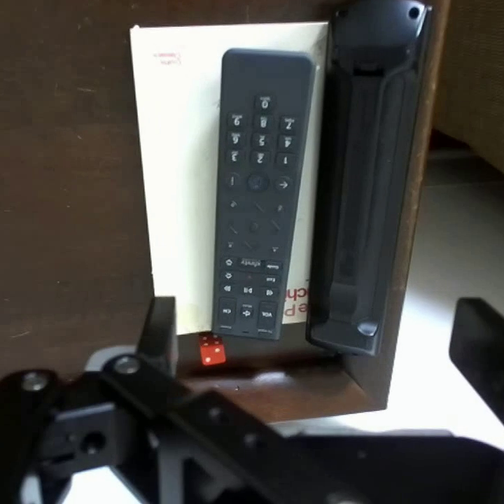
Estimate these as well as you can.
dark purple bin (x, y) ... Not in view.
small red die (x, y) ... (x=212, y=350)
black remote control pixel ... (x=260, y=195)
